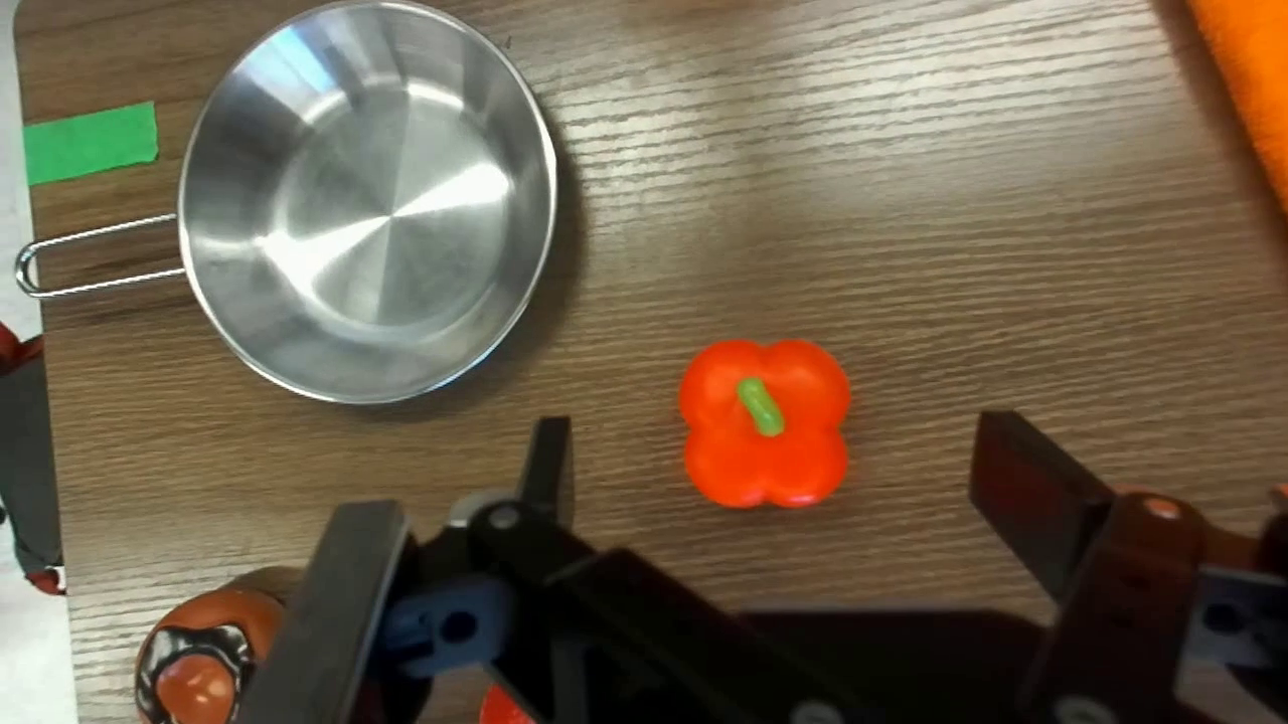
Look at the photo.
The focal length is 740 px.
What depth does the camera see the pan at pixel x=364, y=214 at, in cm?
About 27.2 centimetres.
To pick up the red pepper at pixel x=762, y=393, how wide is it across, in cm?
Somewhere near 4.1 centimetres.
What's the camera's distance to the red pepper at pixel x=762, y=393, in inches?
Looks like 7.5 inches.
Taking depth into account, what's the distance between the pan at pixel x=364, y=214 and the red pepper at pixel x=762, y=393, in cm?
Just about 16.8 centimetres.
